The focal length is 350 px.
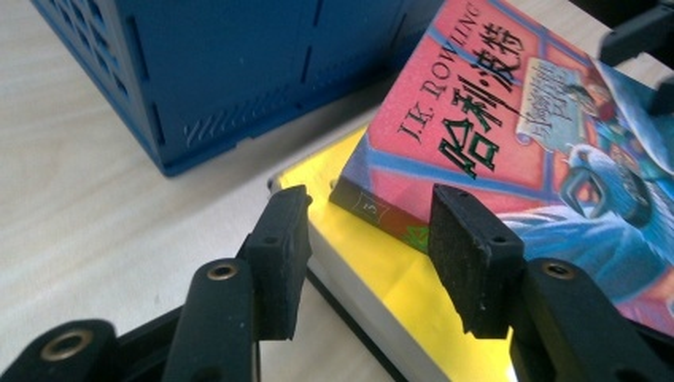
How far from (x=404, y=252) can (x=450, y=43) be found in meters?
0.113

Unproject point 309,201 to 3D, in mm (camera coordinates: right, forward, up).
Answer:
(-8, 102, -3)

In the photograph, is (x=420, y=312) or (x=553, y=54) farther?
(x=553, y=54)

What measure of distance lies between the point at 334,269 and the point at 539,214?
6.9cm

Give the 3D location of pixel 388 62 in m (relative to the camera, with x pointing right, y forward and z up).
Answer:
(0.038, 0.258, 0.096)

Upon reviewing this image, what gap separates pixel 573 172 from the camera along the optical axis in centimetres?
13.3

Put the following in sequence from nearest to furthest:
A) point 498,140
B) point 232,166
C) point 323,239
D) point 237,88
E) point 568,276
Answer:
point 568,276, point 323,239, point 498,140, point 237,88, point 232,166

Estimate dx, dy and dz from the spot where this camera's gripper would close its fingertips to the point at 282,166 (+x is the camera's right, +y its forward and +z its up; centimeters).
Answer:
(-4.0, 7.7, 2.1)

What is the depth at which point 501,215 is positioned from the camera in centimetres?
10.5

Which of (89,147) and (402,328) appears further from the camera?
(89,147)

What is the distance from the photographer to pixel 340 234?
10.1cm

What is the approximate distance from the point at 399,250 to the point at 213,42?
104mm

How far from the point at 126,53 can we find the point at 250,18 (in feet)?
0.156

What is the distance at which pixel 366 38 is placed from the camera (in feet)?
0.689

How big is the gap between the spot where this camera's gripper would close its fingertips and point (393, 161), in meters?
0.020

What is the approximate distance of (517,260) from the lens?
68mm

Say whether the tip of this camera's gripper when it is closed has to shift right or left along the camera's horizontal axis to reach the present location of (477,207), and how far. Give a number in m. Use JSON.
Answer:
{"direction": "right", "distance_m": 0.025}

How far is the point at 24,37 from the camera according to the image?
0.621 ft

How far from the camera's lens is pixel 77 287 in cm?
13.4

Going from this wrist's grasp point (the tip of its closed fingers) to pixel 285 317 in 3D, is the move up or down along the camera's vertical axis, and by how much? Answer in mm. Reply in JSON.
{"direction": "down", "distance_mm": 20}

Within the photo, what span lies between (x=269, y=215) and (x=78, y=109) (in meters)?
0.156

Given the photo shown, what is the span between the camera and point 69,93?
0.179m

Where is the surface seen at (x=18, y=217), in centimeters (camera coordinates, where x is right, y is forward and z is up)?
(-13.3, 14.2, -1.1)

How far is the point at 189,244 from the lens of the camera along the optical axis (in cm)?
15.5

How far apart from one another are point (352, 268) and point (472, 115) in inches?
2.99

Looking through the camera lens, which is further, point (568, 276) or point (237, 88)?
point (237, 88)

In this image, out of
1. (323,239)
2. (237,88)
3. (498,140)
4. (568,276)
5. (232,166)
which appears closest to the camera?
(568,276)
